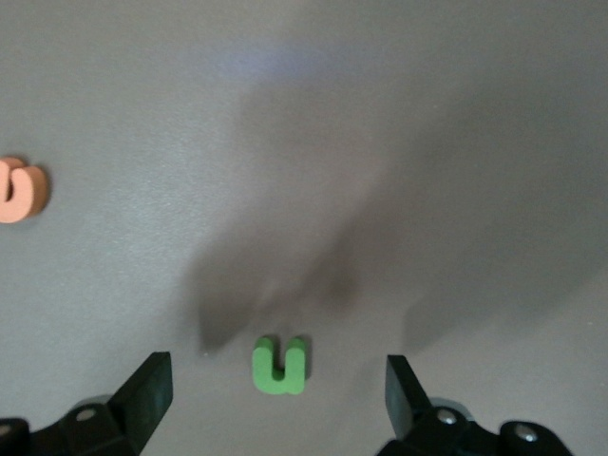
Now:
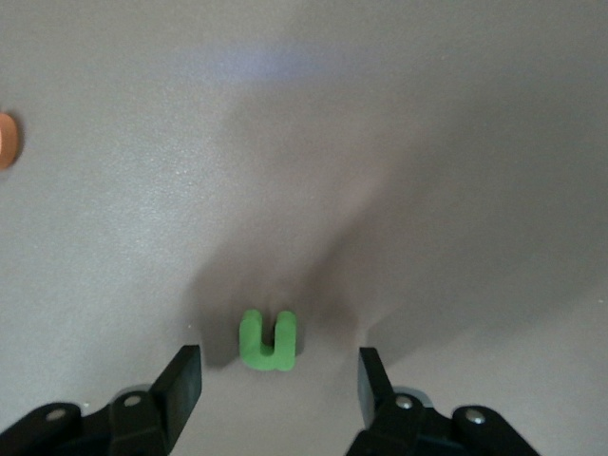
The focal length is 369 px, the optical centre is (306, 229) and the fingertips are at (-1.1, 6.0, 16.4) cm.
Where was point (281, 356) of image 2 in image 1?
[292, 381]
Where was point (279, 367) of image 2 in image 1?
[291, 391]
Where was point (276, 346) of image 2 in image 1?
[287, 371]
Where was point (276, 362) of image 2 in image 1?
[288, 386]
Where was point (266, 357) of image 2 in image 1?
[277, 382]
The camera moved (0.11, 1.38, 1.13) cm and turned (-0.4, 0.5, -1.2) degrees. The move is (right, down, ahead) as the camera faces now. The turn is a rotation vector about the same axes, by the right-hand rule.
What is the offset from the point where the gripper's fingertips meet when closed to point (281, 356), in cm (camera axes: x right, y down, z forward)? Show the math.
In image 1: (292, 381)
Lens distortion: small
Without the rotation = (292, 381) rotated by (0.4, -0.5, 1.2) degrees = (286, 378)
Disparity in y = 378 - 356 = 22 px
Pixels from centre = 378 - 229 = 149 px
Depth = (focal length * move down - pixels from centre * move ahead) / disparity = (369 * 1.38 - 149 * 1.13) / 22 = (509.22 - 168.37) / 22 = 340.85 / 22 = 15.5 cm
Right of the camera = (x - centre x) * depth / focal length = (281 - 306) * 15.5 / 369 = -1.1 cm
Down from the camera = (y - centre y) * depth / focal length = (356 - 229) * 15.5 / 369 = 5.3 cm
Offset = (right, down, depth) - fingertips = (-1.1, 5.3, 15.5) - (-1.1, 6.0, 16.4) = (0.0, -0.7, -0.9) cm
Between the fingers? yes
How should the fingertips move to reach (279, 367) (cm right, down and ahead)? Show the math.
In image 1: (291, 391)
Lens distortion: small
Without the rotation = (291, 391) rotated by (0.4, -0.5, 1.2) degrees = (284, 388)
Disparity in y = 388 - 367 = 21 px
Pixels from centre = 388 - 229 = 159 px
Depth = (focal length * move down - pixels from centre * move ahead) / disparity = (369 * 1.38 - 159 * 1.13) / 21 = (509.22 - 179.67) / 21 = 329.55 / 21 = 15.7 cm
Right of the camera = (x - centre x) * depth / focal length = (279 - 306) * 15.7 / 369 = -1.1 cm
Down from the camera = (y - centre y) * depth / focal length = (367 - 229) * 15.7 / 369 = 5.9 cm
Offset = (right, down, depth) - fingertips = (-1.1, 5.9, 15.7) - (-1.1, 6.0, 16.4) = (0.0, -0.1, -0.7) cm
Between the fingers? yes
